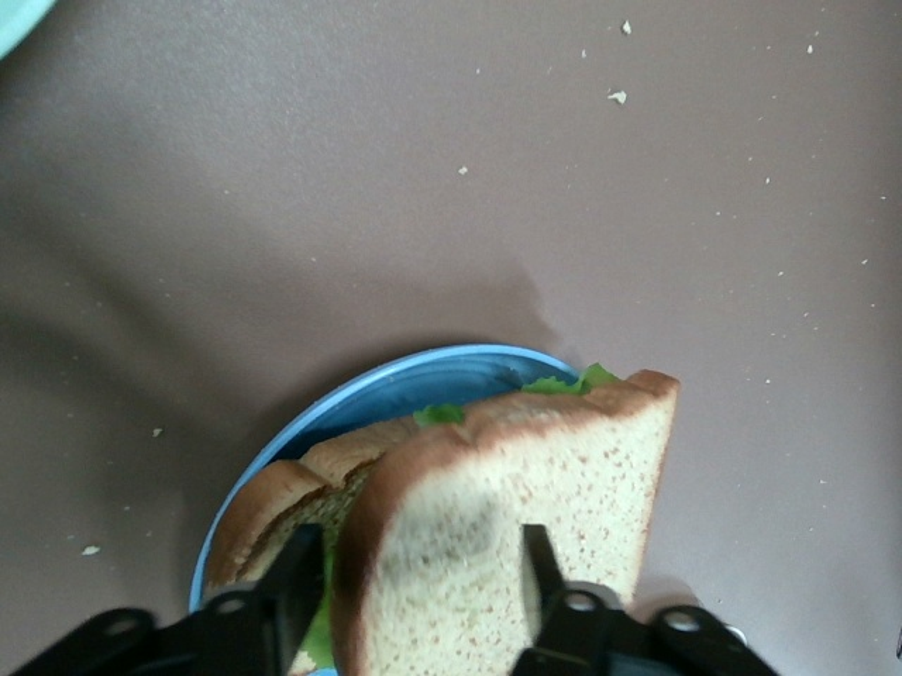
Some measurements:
the sandwich from gripper fingertips: 0.030 m
